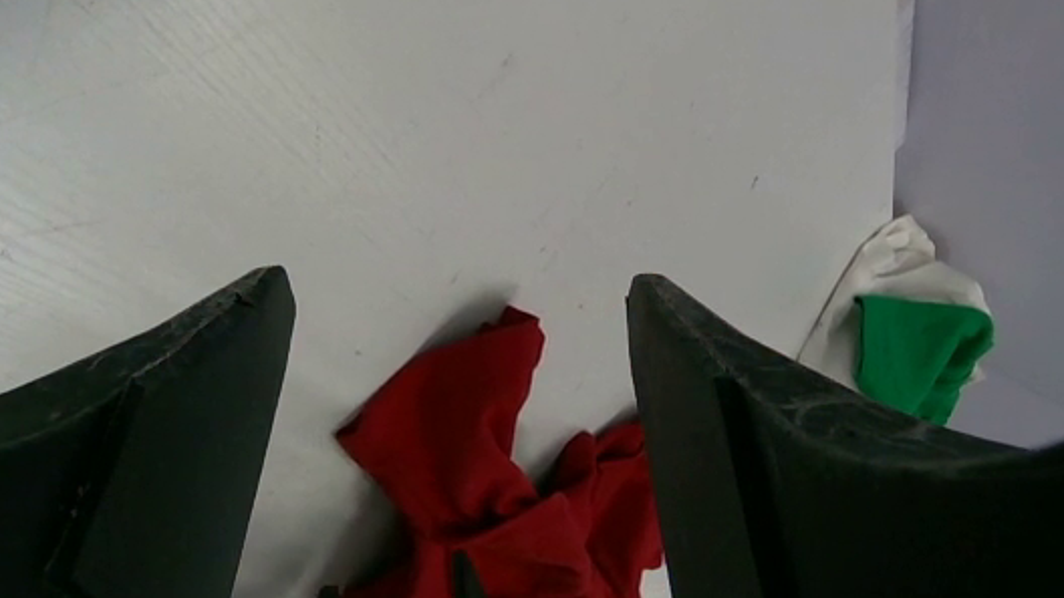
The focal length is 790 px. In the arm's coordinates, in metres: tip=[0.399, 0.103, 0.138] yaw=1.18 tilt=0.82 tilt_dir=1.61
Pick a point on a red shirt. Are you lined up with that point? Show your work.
Red shirt: at (500, 514)
Spot straight below the gripper: (174, 92)
Offset right in the picture ≈ 0.092 m
Offset up in the picture ≈ -0.240 m
Picture right, in the arm's axes = (cos(yaw), sin(yaw)) = (cos(1.18), sin(1.18)) = (0.381, 0.925)
Picture up, in the arm's axes = (-sin(yaw), cos(yaw)) = (-0.925, 0.381)
Move = offset right × picture right + offset up × picture up = 0.092 × (0.381, 0.925) + (-0.240) × (-0.925, 0.381) = (0.257, -0.006) m
New position = tip + move = (0.399, 0.103) + (0.257, -0.006) = (0.656, 0.097) m
Length of the move = √(0.257² + (-0.006)²) = 0.257 m
Lined up (within 0.02 m)? 0.257 ≥ 0.02, so no
